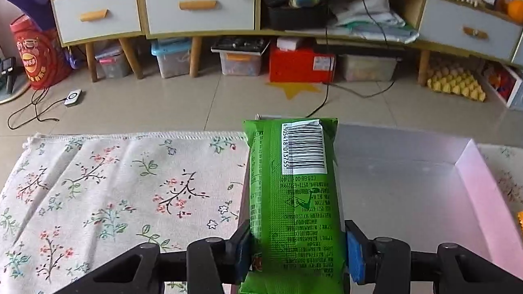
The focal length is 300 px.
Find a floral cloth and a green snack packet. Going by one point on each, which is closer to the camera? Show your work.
Floral cloth: at (98, 189), depth ≈ 26.1 cm
Green snack packet: at (295, 205), depth ≈ 13.3 cm
Comparison: 13.3 < 26.1
Answer: green snack packet
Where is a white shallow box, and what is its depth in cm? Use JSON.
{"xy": [474, 173], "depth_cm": 29.6}
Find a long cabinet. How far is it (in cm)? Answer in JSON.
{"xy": [199, 3], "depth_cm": 79.9}
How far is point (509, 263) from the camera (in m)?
0.22
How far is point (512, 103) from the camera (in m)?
1.08
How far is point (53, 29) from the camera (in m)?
0.83
